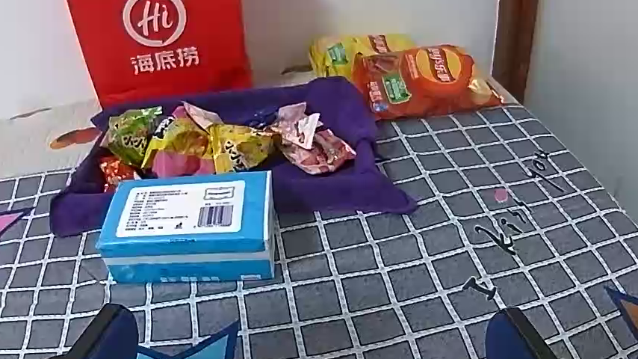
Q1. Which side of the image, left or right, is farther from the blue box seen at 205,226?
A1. right

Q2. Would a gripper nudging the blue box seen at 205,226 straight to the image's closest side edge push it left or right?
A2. left

